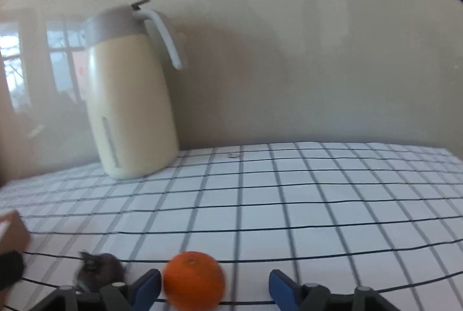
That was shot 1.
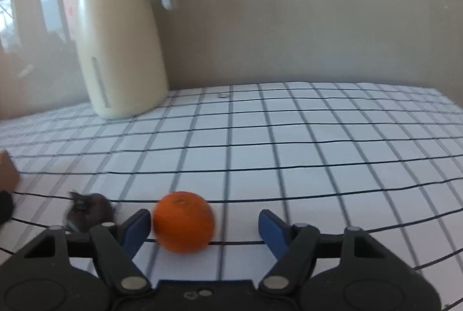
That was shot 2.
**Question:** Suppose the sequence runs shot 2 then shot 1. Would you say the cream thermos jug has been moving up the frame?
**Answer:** No

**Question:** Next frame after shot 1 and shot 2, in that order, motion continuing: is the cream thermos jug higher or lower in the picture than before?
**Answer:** Higher

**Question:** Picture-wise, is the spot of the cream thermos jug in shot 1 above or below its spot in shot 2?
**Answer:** Below

